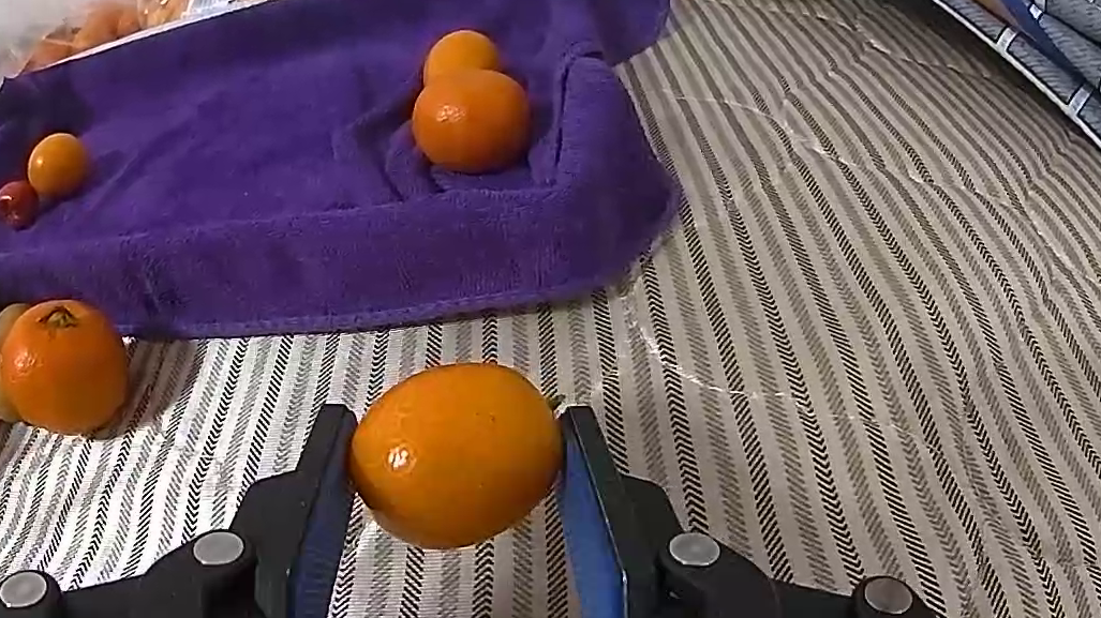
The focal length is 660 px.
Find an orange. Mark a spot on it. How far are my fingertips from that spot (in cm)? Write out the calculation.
Where the fingertips would meet: pixel (460, 439), depth ≈ 12.9 cm
Orange: pixel (451, 457), depth ≈ 9.7 cm
Ahead = object depth - fingertip depth = 9.7 - 12.9 = -3.2 cm
Right of the fingertips ≈ -0.2 cm
Down from the fingertips ≈ -0.6 cm
Straight-line distance = √(ahead² + right² + down²) = √((-3.2)² + (-0.2)² + (-0.6)²) = 3.3 cm
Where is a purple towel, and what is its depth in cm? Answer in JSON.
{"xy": [261, 192], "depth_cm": 25.5}
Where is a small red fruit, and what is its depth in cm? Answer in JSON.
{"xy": [16, 201], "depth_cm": 28.2}
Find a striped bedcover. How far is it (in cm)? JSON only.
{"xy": [916, 342], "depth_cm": 14.5}
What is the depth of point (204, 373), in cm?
19.6
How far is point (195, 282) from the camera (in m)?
0.192
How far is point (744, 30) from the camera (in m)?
0.289
